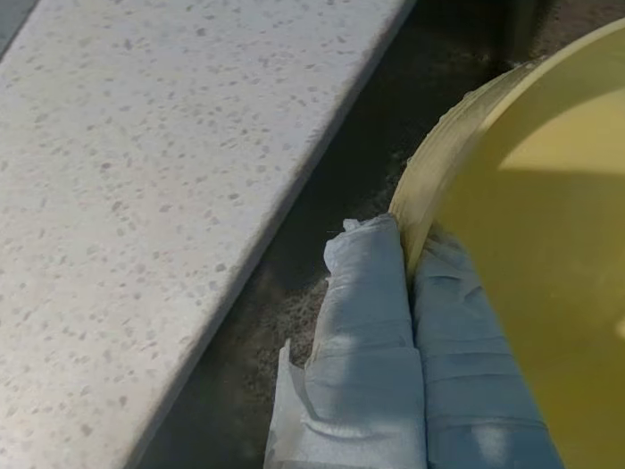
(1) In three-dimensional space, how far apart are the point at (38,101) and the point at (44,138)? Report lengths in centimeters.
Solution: Approx. 1.8 cm
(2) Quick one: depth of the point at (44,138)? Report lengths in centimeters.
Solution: Approx. 26.2 cm
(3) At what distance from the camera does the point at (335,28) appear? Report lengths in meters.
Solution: Approx. 0.248 m
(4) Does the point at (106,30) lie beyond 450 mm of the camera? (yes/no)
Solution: No
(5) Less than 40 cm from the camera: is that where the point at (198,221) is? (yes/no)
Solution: Yes
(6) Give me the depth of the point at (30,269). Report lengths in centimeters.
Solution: Approx. 24.9 cm
